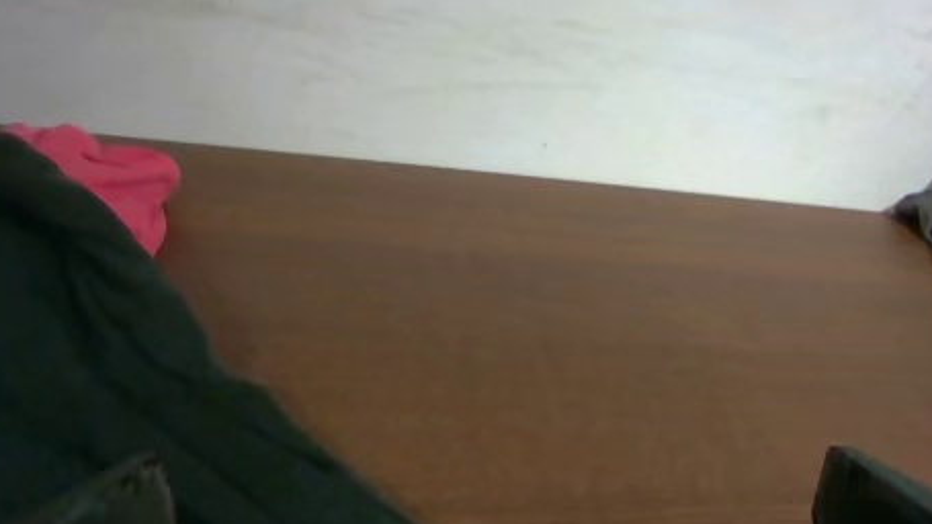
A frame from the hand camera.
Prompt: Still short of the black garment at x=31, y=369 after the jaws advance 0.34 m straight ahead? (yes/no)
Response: No

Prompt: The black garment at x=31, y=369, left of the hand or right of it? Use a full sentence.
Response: To reach the black garment at x=31, y=369, the hand has to go left.

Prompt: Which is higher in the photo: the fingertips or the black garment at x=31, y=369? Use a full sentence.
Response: In the photo, the black garment at x=31, y=369 appears higher than the fingertips.

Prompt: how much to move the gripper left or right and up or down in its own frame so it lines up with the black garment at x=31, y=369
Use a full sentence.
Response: The alignment correction needed for the black garment at x=31, y=369 in the end effector's frame is 0.208 m to the left and 0.104 m down.

